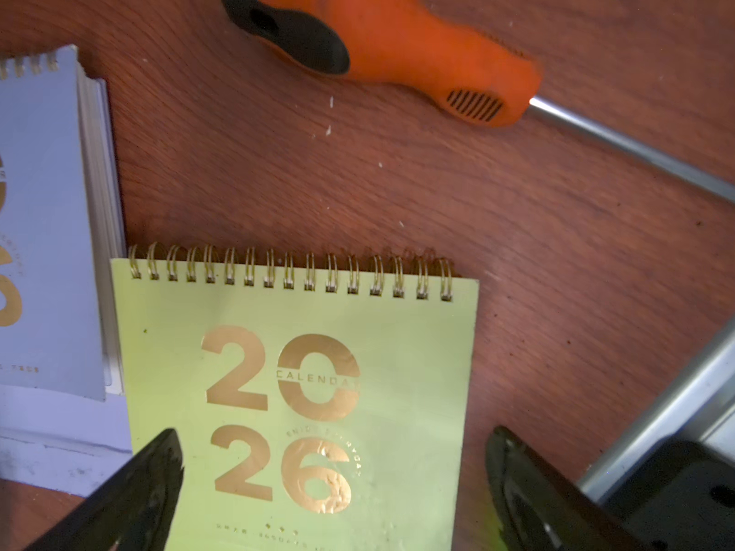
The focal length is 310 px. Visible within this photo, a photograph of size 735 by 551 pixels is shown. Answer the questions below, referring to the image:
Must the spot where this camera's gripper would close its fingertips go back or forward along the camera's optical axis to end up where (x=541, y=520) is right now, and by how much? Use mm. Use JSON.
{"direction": "back", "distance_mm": 19}

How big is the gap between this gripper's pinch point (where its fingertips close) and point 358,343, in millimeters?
34

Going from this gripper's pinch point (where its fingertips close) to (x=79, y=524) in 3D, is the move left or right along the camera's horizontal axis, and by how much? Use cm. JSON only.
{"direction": "left", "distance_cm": 4.9}

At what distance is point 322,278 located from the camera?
4.50 inches

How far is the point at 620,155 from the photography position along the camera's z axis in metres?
0.112

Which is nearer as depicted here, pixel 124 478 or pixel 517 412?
pixel 124 478

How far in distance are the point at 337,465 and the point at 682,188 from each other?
15.6cm

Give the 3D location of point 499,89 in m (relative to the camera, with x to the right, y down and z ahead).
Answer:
(0.039, -0.052, 0.095)

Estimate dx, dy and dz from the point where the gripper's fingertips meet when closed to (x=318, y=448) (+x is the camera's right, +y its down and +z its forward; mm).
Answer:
(-12, 19, 34)

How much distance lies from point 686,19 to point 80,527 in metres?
0.199

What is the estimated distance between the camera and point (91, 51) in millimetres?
113

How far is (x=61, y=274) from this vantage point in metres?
0.118

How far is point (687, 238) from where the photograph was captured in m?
0.117

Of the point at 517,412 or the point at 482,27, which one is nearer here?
the point at 482,27

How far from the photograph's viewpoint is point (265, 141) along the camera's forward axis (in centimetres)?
11.7

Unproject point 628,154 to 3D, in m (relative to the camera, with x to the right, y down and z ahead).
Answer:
(0.086, -0.037, 0.110)

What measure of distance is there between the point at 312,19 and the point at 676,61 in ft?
0.370

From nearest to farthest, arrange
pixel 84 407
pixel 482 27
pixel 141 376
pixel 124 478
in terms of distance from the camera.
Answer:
pixel 124 478 → pixel 482 27 → pixel 141 376 → pixel 84 407

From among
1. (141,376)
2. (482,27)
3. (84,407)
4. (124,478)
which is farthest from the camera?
(84,407)

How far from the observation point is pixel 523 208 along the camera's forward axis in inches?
4.64

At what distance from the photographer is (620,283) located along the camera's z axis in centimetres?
12.1

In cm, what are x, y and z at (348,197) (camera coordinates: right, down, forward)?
(-0.8, -2.8, 12.0)

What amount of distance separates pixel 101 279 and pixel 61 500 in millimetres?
150

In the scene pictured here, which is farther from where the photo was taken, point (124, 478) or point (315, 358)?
point (315, 358)

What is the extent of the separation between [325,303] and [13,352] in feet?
0.490

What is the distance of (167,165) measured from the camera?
122mm

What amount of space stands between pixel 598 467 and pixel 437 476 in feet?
0.207
